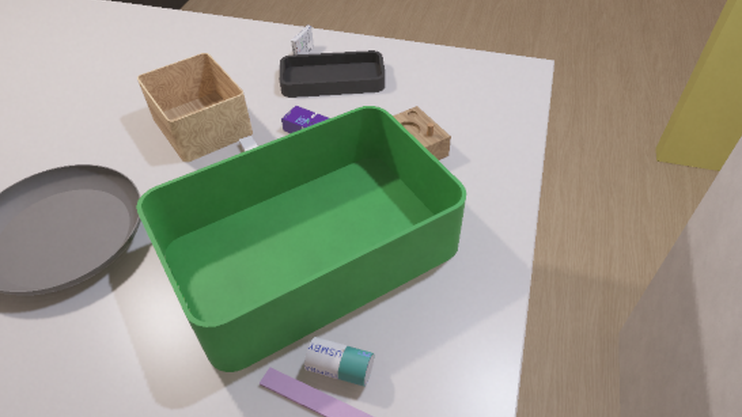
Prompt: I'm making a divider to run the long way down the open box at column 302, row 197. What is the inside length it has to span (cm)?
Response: 30 cm

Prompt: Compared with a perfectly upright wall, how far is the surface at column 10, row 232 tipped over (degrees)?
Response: 89°

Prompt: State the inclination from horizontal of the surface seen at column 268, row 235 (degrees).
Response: 0°

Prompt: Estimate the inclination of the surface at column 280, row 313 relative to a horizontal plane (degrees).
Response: 90°

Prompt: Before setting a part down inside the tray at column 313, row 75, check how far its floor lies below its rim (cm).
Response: 2 cm

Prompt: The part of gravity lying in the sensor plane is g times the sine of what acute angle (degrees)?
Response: 43°

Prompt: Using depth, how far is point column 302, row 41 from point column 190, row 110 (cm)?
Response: 21 cm

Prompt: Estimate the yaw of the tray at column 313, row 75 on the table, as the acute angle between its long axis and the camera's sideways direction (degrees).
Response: 5°

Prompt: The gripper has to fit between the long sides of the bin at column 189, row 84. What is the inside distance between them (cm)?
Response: 10 cm

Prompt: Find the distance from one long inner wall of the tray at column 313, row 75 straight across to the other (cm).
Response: 7 cm

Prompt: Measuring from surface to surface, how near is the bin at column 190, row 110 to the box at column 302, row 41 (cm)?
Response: 14 cm

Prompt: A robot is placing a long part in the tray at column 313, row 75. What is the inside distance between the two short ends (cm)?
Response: 15 cm

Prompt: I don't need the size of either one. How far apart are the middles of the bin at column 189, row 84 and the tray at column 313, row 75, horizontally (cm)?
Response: 22 cm

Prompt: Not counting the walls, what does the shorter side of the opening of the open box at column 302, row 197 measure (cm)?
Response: 19 cm

